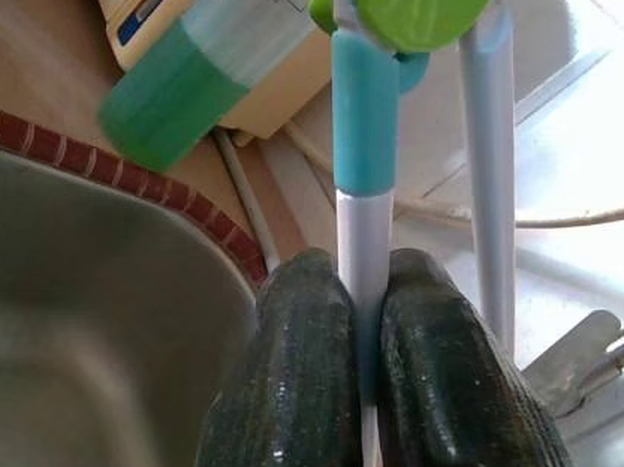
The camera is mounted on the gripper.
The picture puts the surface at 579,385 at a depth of 30.0 centimeters.
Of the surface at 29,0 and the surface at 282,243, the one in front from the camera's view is the surface at 29,0.
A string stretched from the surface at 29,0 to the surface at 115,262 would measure 18.0 centimeters.
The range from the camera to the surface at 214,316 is 40.5 centimeters.
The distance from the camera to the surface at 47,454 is 38.3 centimeters.
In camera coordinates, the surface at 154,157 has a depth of 37.0 centimeters.
